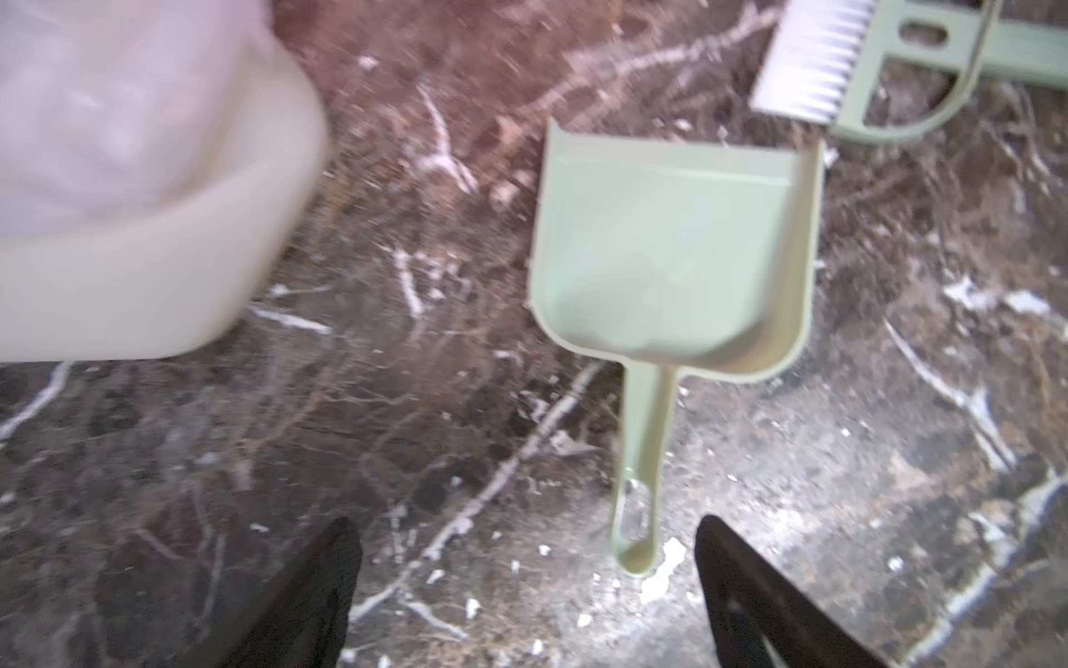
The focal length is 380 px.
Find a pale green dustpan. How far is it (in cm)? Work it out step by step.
Pixel: (671, 249)
Edges: (644, 576), (683, 143)
Span in pixels = sqrt((683 - 644)**2 + (576 - 143)**2) = 435 px
True span ~ 19.8 cm
Distance = focal length * true span / span in pixels = 380 * 19.8 / 435 = 17.3 cm
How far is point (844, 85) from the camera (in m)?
0.185
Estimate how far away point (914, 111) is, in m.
0.179
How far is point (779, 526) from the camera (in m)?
0.169
